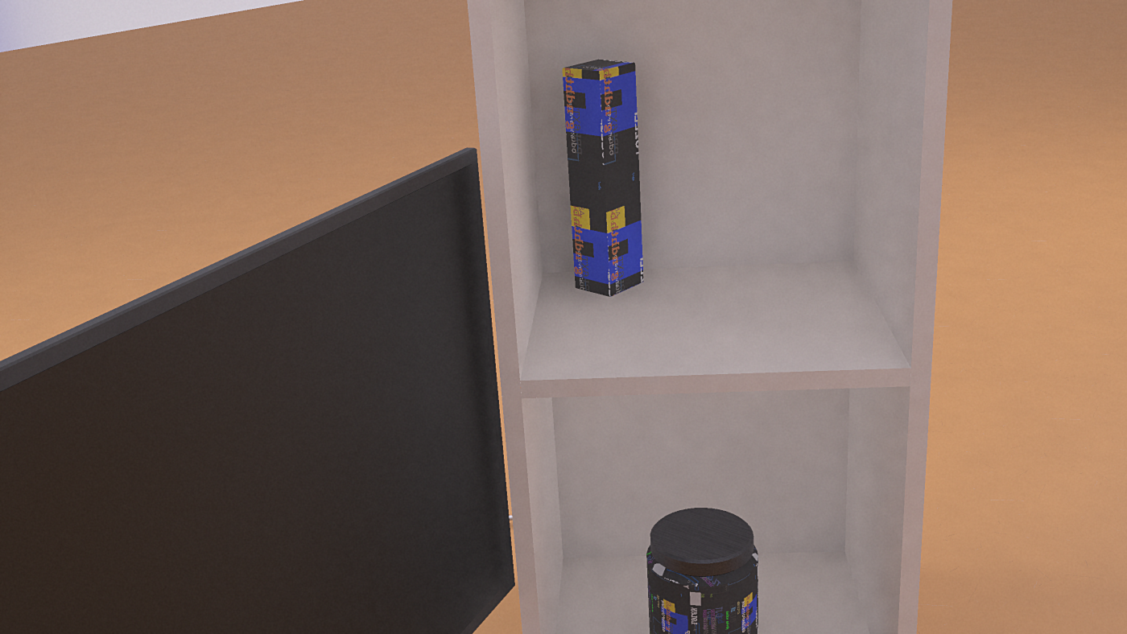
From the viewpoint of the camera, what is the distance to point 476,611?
2.836 ft

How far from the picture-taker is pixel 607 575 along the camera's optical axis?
111.1 centimetres

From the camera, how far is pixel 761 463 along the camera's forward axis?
1.09 m

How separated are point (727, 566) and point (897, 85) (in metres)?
0.37

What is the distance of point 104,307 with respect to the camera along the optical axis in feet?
6.36

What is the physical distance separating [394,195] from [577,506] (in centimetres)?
49.4

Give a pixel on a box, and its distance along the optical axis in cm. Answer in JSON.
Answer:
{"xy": [604, 174], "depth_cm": 93.4}

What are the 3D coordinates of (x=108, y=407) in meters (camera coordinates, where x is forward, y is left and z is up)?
(0.530, 0.203, -0.040)

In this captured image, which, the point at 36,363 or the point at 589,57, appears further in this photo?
the point at 589,57

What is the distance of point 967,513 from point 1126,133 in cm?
173.9

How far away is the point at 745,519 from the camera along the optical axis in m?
1.12

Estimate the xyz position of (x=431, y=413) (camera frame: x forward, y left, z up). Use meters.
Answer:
(0.778, 0.086, -0.063)

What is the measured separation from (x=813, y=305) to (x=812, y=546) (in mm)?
302

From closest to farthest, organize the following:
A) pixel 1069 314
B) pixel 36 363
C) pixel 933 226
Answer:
pixel 36 363
pixel 933 226
pixel 1069 314

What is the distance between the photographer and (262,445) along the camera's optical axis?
2.059 feet

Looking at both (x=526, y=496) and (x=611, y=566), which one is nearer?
(x=526, y=496)

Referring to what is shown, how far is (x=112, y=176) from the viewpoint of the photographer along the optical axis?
110.32 inches

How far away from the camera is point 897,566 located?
880 millimetres
